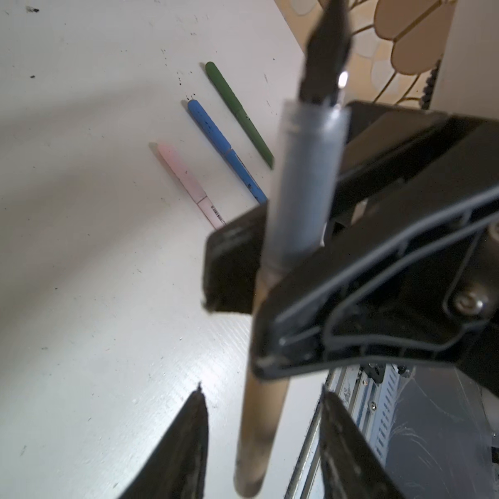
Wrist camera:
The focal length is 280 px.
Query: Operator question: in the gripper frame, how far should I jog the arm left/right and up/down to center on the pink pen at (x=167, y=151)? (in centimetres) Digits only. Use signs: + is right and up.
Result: [-8.9, 4.7]
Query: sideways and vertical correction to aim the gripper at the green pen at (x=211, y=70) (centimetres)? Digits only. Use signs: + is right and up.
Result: [-5.8, 11.7]
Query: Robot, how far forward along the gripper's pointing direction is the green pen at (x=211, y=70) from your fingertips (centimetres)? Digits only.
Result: 31.7
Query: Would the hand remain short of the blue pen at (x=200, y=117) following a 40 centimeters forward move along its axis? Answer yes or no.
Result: no
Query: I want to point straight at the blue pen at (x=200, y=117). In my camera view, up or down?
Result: up
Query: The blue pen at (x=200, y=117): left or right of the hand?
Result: left
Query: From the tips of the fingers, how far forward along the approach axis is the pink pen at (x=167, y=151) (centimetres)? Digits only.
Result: 21.3
